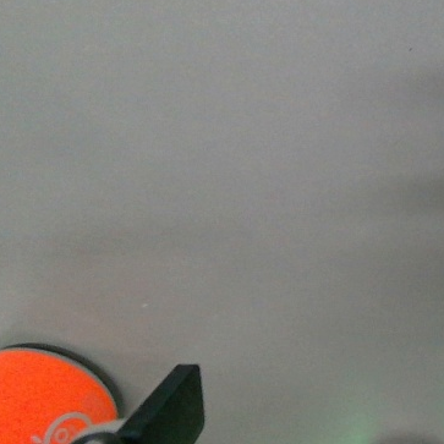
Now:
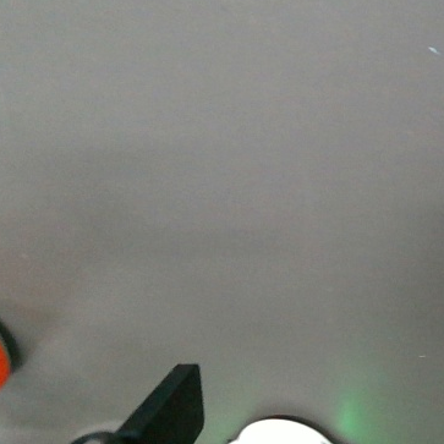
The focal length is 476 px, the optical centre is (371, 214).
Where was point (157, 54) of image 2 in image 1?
[329, 97]
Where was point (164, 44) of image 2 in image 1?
[339, 87]
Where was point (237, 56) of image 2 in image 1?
[418, 98]
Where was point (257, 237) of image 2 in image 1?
[410, 275]
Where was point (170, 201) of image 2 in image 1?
[320, 243]
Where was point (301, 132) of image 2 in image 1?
out of view
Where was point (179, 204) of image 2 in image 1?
[329, 247]
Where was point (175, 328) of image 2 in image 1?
[305, 368]
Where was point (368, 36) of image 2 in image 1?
out of view
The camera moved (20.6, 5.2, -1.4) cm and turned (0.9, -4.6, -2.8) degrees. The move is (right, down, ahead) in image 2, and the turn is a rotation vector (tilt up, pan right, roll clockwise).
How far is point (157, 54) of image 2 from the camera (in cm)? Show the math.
Match in image 1: (329, 97)
Lens distortion: small
Corrected for the turn = (329, 97) rotated by (-0.9, 4.6, 2.8) degrees = (373, 104)
Disparity in x = 373 − 157 = 216 px
Pixels from centre = 373 − 371 = 2 px
Depth = (focal length × move right − pixels from centre × move ahead) / disparity = (476 × 20.6 − 2 × (-1.4)) / 216 = (9805.6 − (-2.8)) / 216 = 9808.4 / 216 = 45.4 cm
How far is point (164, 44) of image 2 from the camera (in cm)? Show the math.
Match in image 1: (339, 87)
Lens distortion: small
Corrected for the turn = (339, 87) rotated by (-0.9, 4.6, 2.8) degrees = (383, 95)
Disparity in x = 383 − 164 = 219 px
Pixels from centre = 383 − 371 = 12 px
Depth = (focal length × move right − pixels from centre × move ahead) / disparity = (476 × 20.6 − 12 × (-1.4)) / 219 = (9805.6 − (-16.8)) / 219 = 9822.4 / 219 = 44.9 cm
